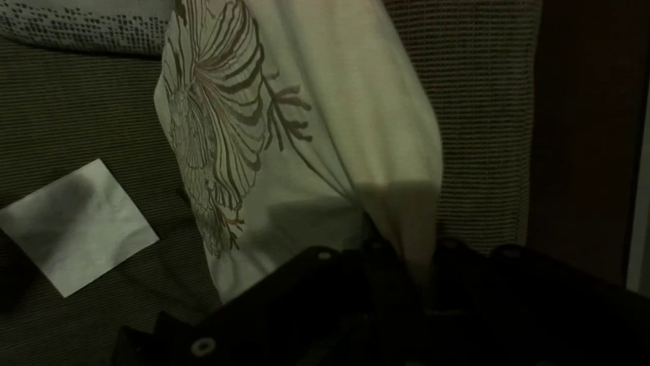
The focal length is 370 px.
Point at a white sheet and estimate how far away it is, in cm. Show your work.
Position in the image: (81, 228)
Edges: (49, 184), (104, 273)
Span in pixels = √((104 - 49)² + (273 - 184)²) = 105 px
Actual span ≈ 17.1 cm
Distance = focal length · actual span / span in pixels = 370 · 17.1 / 105 = 60.3 cm
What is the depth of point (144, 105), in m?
0.624
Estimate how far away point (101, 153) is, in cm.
61.1
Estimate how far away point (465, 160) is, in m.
0.388
